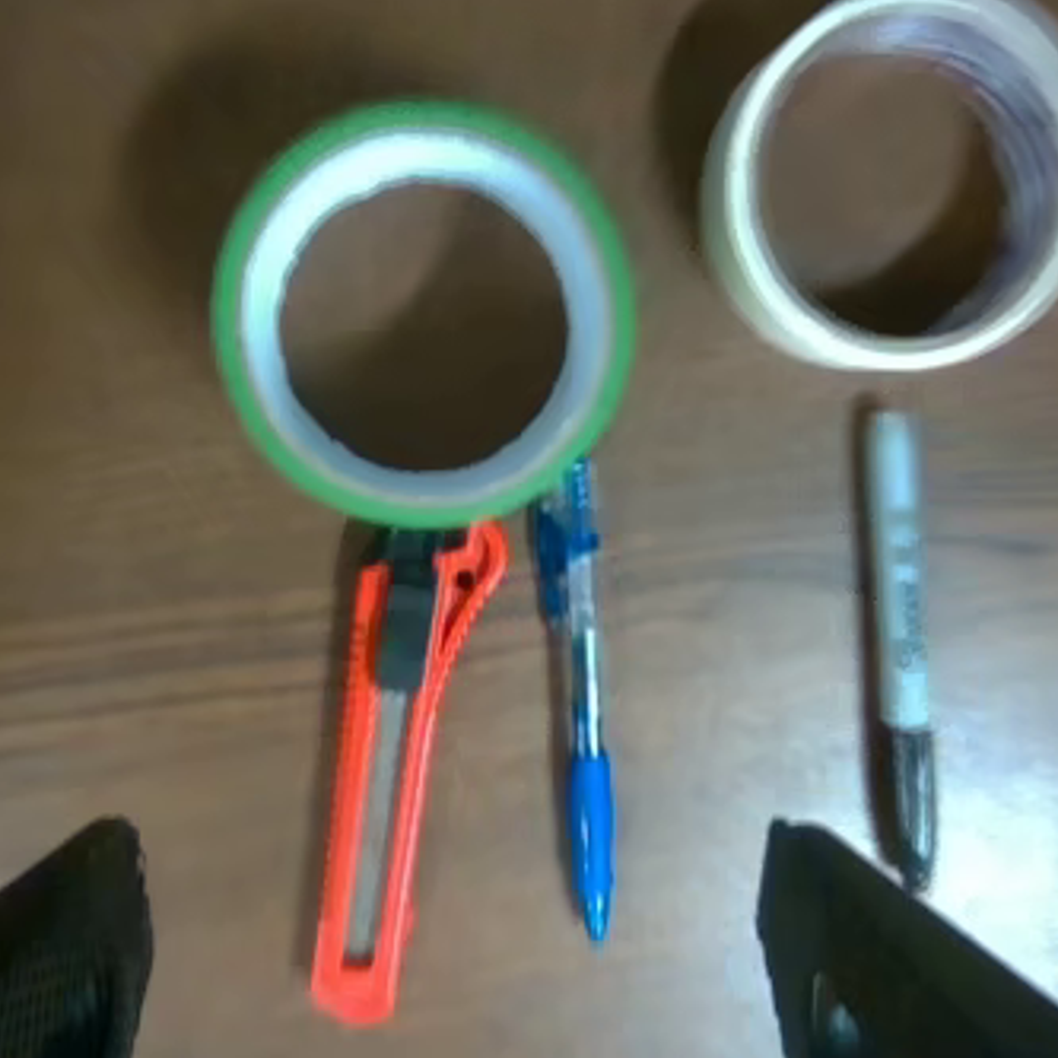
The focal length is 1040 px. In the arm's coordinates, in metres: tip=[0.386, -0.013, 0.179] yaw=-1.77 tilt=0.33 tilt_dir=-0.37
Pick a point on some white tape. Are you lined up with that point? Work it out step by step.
White tape: at (954, 20)
Where the gripper would land: (425, 558)
Error right in the image ≈ 0.128 m
Error up in the image ≈ 0.134 m
Image right, in the arm's axes = (cos(yaw), sin(yaw)) = (cos(-1.77), sin(-1.77)) = (-0.198, -0.980)
Image up, in the arm's axes = (-sin(yaw), cos(yaw)) = (0.980, -0.198)
Move = error right × image right + error up × image up = 0.128 × (-0.198, -0.980) + 0.134 × (0.980, -0.198) = (0.106, -0.152) m
New position = tip + move = (0.386, -0.013) + (0.106, -0.152) = (0.492, -0.165) m
Distance to move = √(0.106² + (-0.152)²) = 0.185 m
Lined up (within 0.02 m)? 0.185 ≥ 0.02, so no
